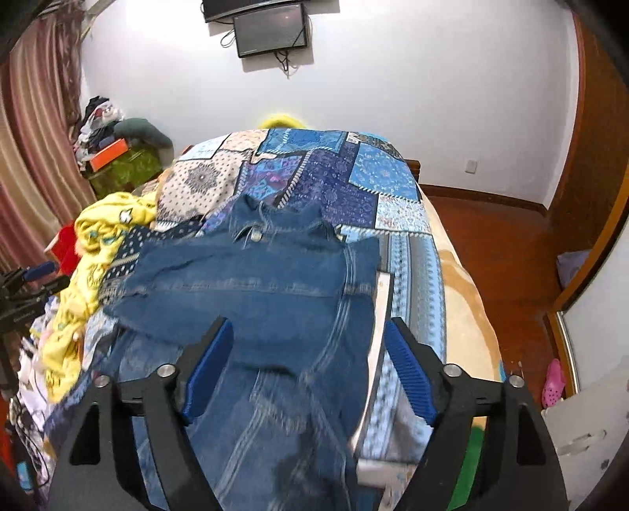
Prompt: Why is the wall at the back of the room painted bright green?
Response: The back wall isn't bright green; it is a plain whitish colour.

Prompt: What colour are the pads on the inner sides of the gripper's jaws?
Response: The pads on the gripper's jaws are blue.

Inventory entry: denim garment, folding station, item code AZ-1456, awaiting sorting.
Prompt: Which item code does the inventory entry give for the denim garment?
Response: The item code given for the denim garment is AZ-1456.

Prompt: Let me check the distance from the blue denim jacket @ (274,283) to point (276,298). I need it in mm. Say it as you would aloud.
Response: Twenty-six millimetres

Prompt: what's the real distance the patchwork quilt @ (326,177) to the bed @ (464,298)
I need it in mm. Say it as you would aloud.
Response: Four hundred eleven millimetres

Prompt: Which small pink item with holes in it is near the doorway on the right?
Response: A pink clog-style shoe

Prompt: How far from the camera would you say the blue denim jacket @ (274,283) is (mm)? Say it as you would aloud.
Response: Three hundred thirty-seven millimetres

